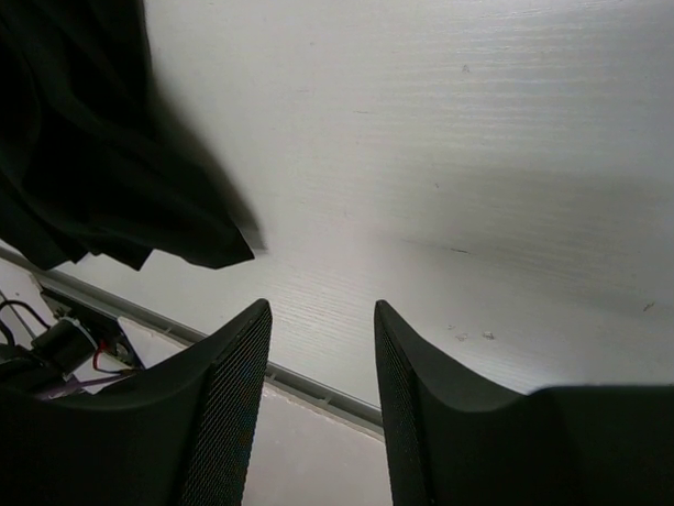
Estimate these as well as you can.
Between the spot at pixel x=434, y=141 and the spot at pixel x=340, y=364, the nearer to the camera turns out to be the spot at pixel x=434, y=141.
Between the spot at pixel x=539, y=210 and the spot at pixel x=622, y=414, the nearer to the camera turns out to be the spot at pixel x=622, y=414.
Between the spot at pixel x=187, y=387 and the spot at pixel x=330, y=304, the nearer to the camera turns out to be the spot at pixel x=187, y=387.
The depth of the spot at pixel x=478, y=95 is 159 mm.
